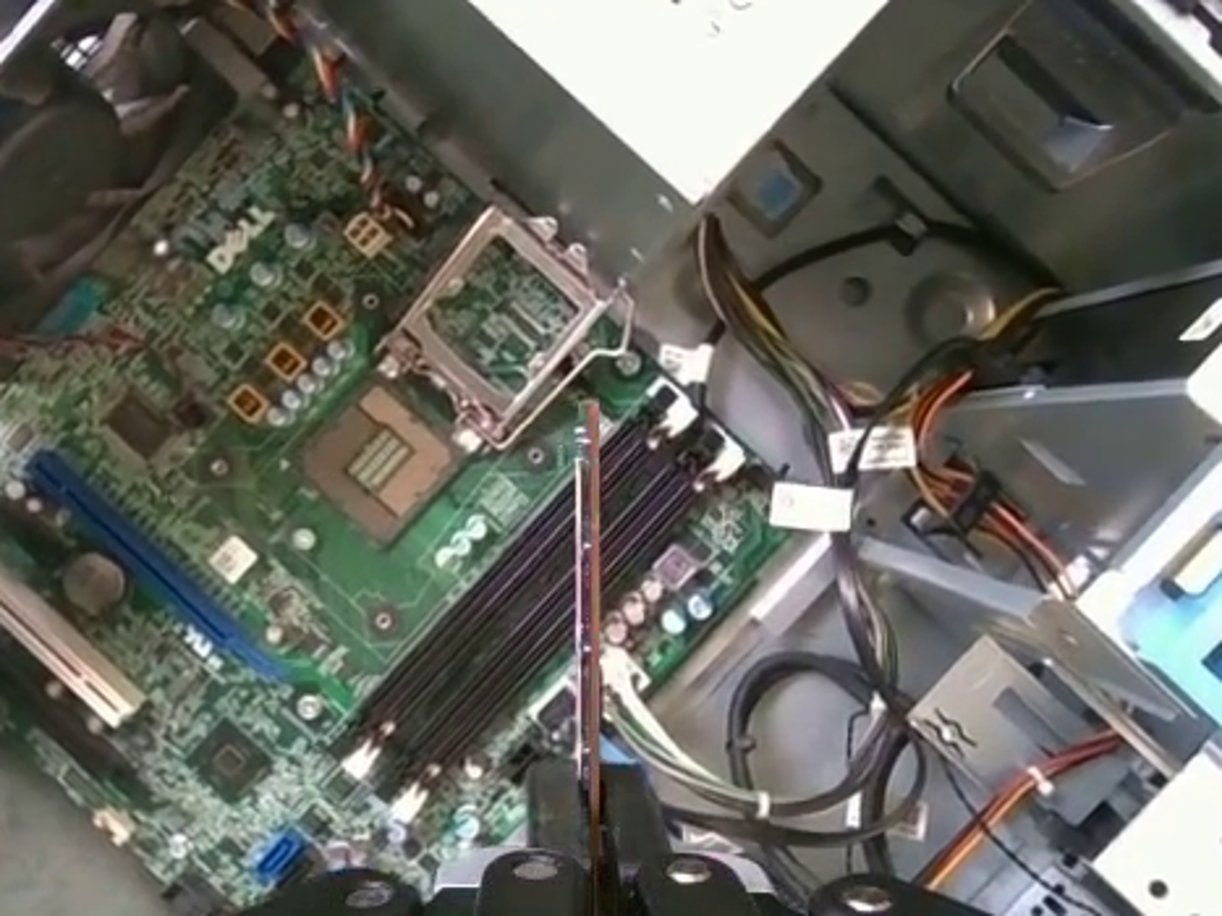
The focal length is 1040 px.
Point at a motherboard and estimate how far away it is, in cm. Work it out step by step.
Position in the image: (228, 543)
Edge pixels: (64, 787), (569, 249)
Span in the image = √((569 - 64)² + (787 - 249)²) = 738 px
Actual span ≈ 24.7 cm
Distance = focal length × actual span / span in the image = 1040 × 24.7 / 738 = 34.8 cm
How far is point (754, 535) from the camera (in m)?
0.343
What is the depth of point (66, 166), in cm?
25.0
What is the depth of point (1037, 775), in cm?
29.8
